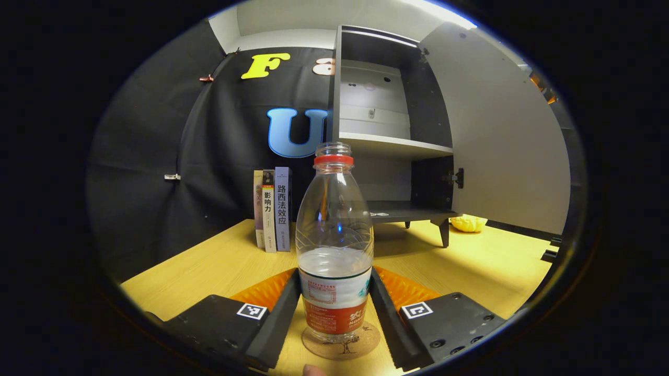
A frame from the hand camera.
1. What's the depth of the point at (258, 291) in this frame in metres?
0.091 metres
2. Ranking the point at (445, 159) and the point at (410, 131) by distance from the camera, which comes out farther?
The point at (410, 131)
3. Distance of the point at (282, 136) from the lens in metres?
0.755 metres
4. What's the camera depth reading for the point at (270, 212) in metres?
0.411 metres
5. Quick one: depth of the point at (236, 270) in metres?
0.293 metres
